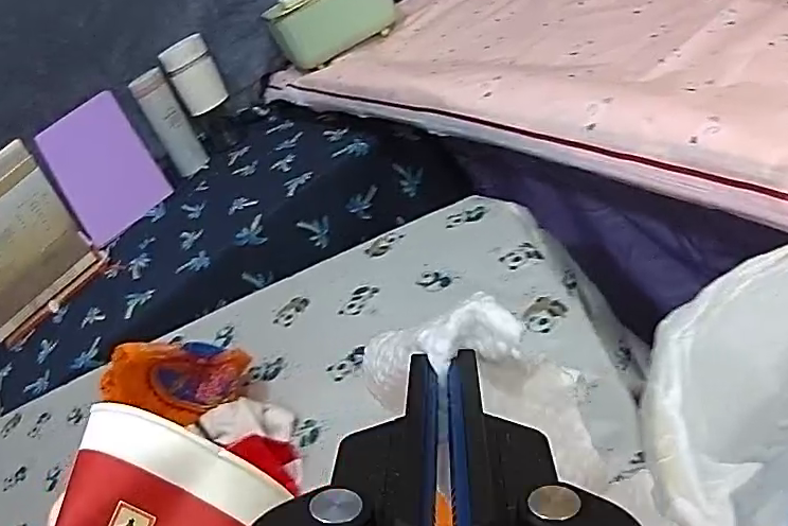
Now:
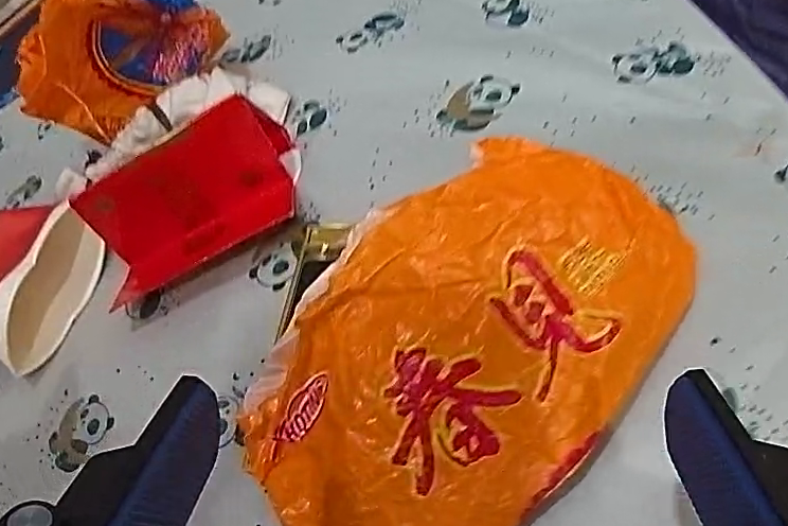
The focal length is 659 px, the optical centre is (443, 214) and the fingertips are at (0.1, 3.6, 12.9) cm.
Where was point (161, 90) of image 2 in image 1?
[203, 410]
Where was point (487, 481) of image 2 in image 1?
out of view
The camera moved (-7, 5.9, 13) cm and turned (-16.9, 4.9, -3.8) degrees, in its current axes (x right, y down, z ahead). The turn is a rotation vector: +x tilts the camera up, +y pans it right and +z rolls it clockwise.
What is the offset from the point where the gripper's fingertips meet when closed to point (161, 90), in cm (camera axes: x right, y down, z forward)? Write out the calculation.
In image 1: (203, 410)
Lens distortion: too large to triangulate
Depth by eye ≈ 31.6 cm
Right of the camera ≈ -14.7 cm
Down from the camera ≈ -6.4 cm
Offset = (right, down, depth) − fingertips = (-14.7, -6.4, 31.6) − (0.1, 3.6, 12.9) = (-14.8, -10.0, 18.7) cm
Would the fingertips close on that exact spot? no
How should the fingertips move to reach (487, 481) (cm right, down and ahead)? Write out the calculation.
In image 1: out of view, so can't triangulate
Depth by eye ≈ 15.5 cm
Right of the camera ≈ 1.1 cm
Down from the camera ≈ 6.7 cm
Offset = (right, down, depth) − fingertips = (1.1, 6.7, 15.5) − (0.1, 3.6, 12.9) = (1.0, 3.1, 2.6) cm
Would the fingertips close on that exact spot? no
